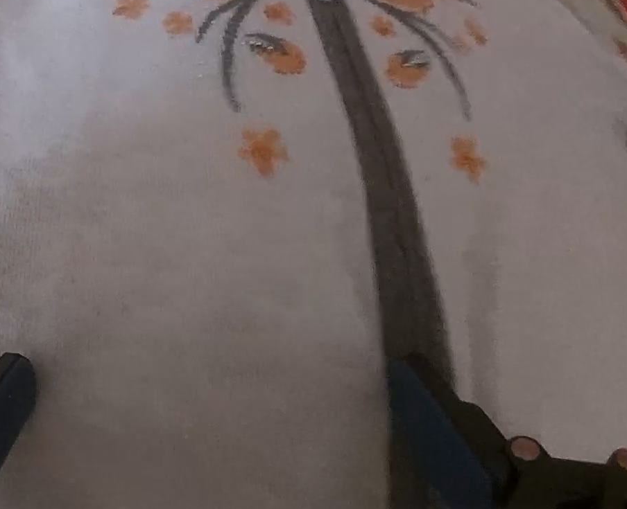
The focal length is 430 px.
Q: Which is closer: the dark zip strip @ (393, 210), pixel (276, 476)?
A: Pixel (276, 476)
Q: From this vantage point, how far off is the pale zip-up garment @ (148, 198)?
A: About 4.7 inches
Q: Please determine how far apart the dark zip strip @ (393, 210) and pixel (453, 440) are.
A: About 3.1 inches
Q: 6 inches: is pixel (453, 440) farther than that from the camera? Return a boolean.
A: False
Q: delta depth pixel (487, 238) vs pixel (369, 487)?
A: About 1.7 inches
